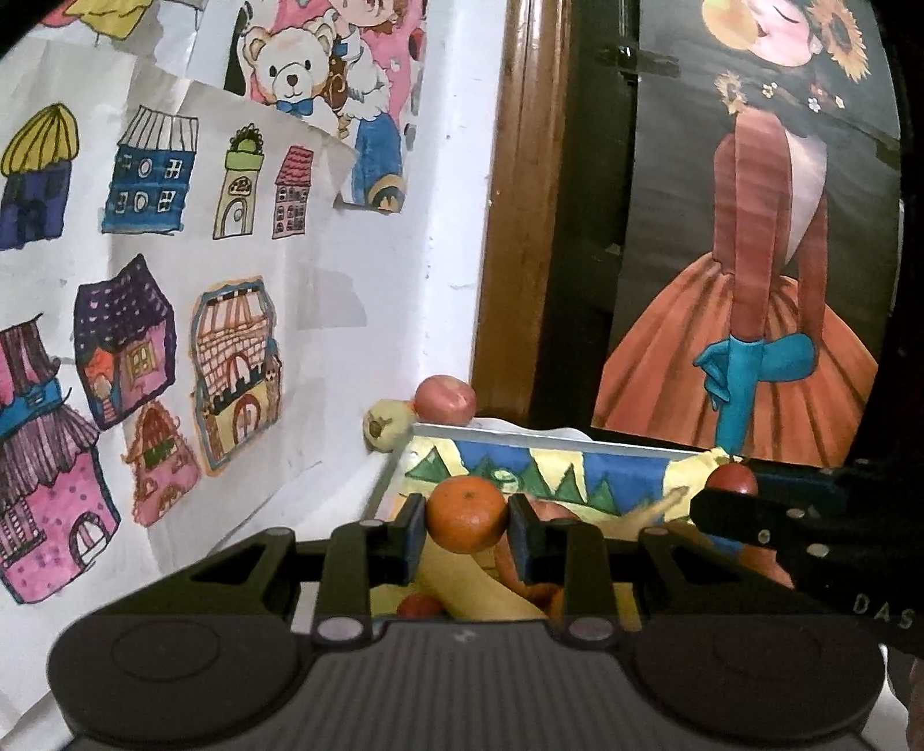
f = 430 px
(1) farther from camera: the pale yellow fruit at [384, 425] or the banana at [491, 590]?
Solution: the pale yellow fruit
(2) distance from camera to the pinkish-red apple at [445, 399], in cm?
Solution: 46.0 centimetres
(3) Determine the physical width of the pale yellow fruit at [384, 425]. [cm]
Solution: 5.6 centimetres
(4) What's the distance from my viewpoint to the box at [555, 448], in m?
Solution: 0.419 metres
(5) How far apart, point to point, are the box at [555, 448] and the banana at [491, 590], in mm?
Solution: 213 millimetres
